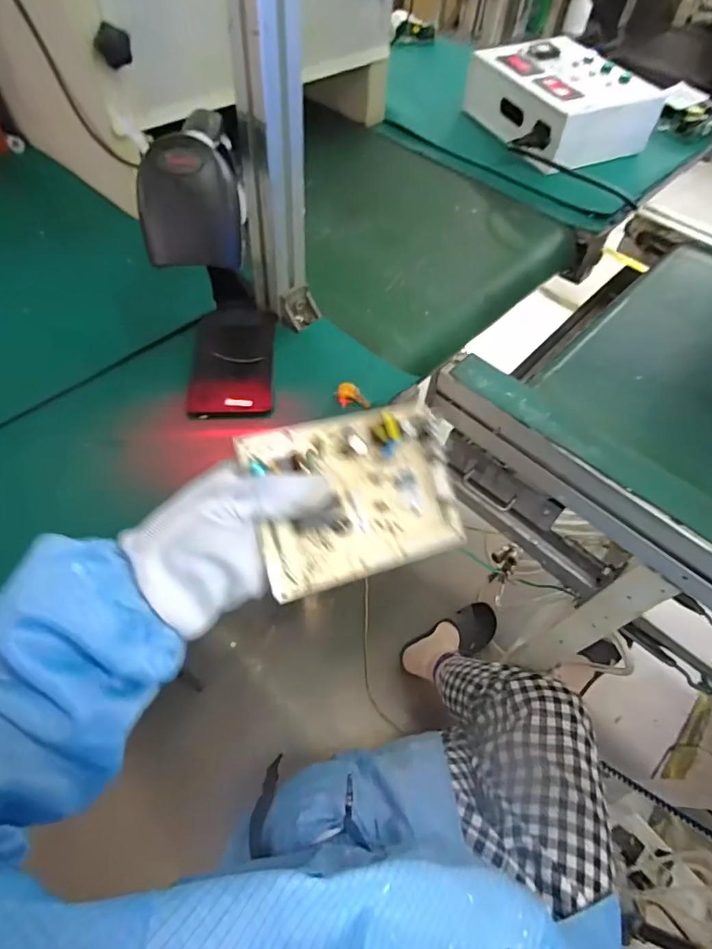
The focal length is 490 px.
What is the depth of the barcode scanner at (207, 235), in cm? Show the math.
Edges: (189, 115), (266, 416)
Physical size: about 26.9 cm
Size in pixels = sqrt((266 - 189)^2 + (416 - 115)^2) = 311 px
Depth = focal length * physical size / size in pixels = 490 * 26.9 / 311 = 42.4 cm
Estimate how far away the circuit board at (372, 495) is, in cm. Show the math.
Edges: (260, 536), (452, 486)
Physical size: about 12.9 cm
Size in pixels = sqrt((452 - 260)^2 + (536 - 486)^2) = 198 px
Depth = focal length * physical size / size in pixels = 490 * 12.9 / 198 = 31.9 cm
